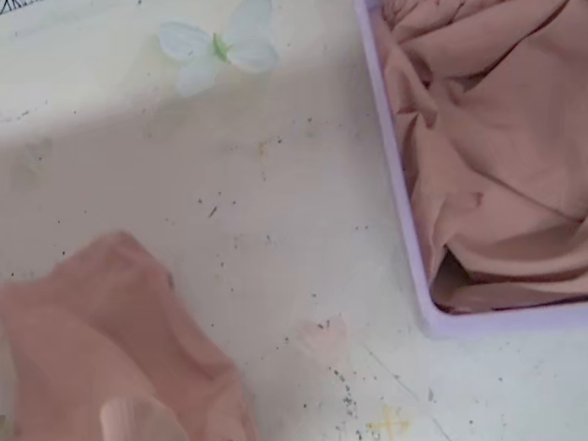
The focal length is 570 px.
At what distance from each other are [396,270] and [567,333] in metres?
0.100

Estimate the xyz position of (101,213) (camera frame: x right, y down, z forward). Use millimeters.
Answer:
(-163, -5, 461)

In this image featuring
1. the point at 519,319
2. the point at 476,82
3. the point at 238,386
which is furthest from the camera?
the point at 476,82

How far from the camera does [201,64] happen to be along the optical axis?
0.503 meters

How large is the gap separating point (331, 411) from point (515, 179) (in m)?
0.176

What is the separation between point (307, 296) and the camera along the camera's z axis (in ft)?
1.395

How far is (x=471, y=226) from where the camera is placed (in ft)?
1.279

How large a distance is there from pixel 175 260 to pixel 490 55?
24.1 centimetres

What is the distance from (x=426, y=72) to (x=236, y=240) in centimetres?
16.6

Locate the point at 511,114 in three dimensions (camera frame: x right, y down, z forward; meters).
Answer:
(0.123, -0.058, 0.414)

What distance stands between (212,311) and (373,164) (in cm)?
15.5

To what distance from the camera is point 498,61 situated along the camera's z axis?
0.416 meters

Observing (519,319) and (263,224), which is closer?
(519,319)

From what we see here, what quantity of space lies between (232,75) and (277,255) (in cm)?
15.6

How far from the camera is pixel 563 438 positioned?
0.387 metres

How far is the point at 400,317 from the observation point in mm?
416

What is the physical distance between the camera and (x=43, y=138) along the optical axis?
19.43 inches

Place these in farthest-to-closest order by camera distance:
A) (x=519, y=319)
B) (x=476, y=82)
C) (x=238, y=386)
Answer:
(x=476, y=82), (x=238, y=386), (x=519, y=319)

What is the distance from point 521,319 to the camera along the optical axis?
13.01 inches

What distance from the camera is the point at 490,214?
1.297 feet

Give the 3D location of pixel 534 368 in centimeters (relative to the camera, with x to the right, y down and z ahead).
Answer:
(13.7, 8.7, 40.2)

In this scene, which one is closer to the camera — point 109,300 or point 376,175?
point 109,300

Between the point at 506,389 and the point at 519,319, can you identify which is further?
the point at 506,389
